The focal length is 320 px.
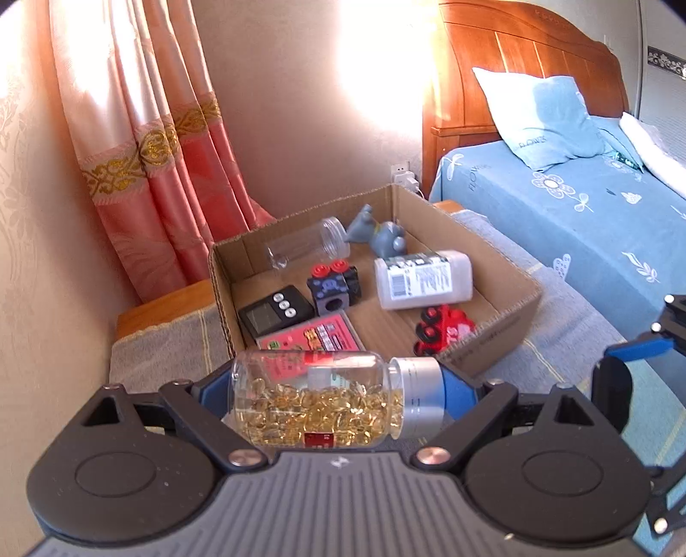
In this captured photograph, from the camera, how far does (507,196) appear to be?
2.479ft

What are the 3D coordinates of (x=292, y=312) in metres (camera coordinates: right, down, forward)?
(-0.048, 0.024, 0.315)

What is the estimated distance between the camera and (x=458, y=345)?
201 millimetres

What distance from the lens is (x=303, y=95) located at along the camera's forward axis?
34.79 inches

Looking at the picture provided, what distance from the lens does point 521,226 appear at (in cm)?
74.0

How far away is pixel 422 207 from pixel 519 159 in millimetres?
808

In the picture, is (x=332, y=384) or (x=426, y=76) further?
(x=426, y=76)

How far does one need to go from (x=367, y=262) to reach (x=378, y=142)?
0.88 meters

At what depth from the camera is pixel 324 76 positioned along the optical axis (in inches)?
34.12

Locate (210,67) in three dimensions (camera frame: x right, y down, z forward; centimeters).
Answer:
(-37.7, -64.7, 71.0)

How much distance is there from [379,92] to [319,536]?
1.19 metres

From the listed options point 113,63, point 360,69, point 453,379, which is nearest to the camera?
point 453,379

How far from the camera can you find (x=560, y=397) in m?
0.08

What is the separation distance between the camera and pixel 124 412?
7.1 centimetres

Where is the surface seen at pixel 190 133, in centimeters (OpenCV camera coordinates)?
(-28.5, -29.6, 50.7)

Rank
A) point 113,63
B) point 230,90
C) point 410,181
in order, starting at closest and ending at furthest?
point 113,63
point 230,90
point 410,181

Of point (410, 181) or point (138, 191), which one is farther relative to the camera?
point (410, 181)

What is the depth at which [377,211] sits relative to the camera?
0.42 metres

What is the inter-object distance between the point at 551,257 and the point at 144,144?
0.87m

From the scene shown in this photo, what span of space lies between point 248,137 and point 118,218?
2.066 feet

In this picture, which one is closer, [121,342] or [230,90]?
[121,342]

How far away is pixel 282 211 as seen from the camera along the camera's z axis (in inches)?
43.11

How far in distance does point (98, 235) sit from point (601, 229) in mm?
1046
